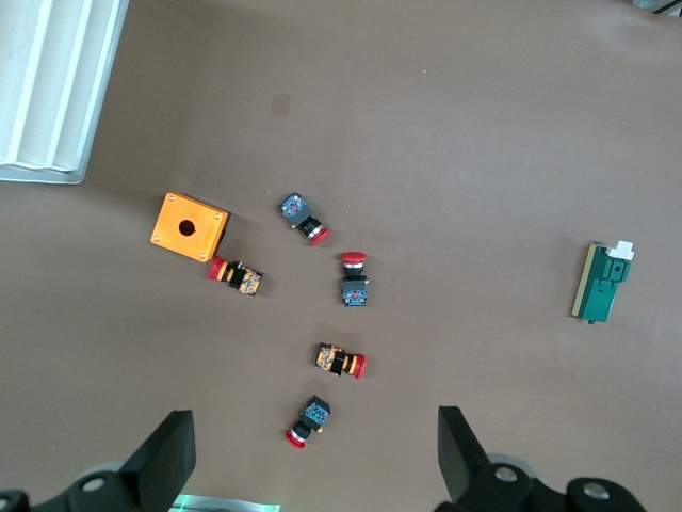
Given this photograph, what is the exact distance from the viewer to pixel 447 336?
667 millimetres

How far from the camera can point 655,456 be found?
733 mm

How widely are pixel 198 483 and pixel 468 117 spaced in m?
0.720

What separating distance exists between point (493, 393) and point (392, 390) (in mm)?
173

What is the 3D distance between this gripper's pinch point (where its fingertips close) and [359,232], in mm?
478

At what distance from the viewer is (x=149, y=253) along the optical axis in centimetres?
60.9

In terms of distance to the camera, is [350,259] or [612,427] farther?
[612,427]

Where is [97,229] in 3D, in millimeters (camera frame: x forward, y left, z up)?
(598, 360, 45)

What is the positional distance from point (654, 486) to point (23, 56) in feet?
3.707

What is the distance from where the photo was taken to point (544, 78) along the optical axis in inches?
24.14

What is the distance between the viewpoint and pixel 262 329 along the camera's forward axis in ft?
2.102

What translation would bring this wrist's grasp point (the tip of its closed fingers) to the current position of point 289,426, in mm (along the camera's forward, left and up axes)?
(505, 79, -207)

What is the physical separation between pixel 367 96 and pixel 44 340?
60.4 centimetres

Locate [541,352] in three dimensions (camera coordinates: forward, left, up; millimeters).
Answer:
(684, -329, -153)

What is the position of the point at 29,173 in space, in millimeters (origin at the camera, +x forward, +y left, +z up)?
(491, 378, 105)

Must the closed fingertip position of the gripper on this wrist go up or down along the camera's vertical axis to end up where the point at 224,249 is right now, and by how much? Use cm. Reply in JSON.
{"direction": "up", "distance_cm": 7.9}

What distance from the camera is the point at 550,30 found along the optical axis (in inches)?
23.72

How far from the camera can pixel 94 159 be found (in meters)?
0.583

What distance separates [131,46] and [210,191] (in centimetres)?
22.1

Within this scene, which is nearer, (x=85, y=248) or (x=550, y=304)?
(x=85, y=248)

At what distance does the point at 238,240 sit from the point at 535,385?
0.543m

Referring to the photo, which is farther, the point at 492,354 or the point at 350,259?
the point at 492,354

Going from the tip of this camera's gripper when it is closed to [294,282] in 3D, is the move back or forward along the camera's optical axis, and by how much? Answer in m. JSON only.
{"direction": "forward", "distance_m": 0.469}

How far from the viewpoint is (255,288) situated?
0.603 meters

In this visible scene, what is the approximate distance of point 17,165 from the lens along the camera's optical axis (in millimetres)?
452
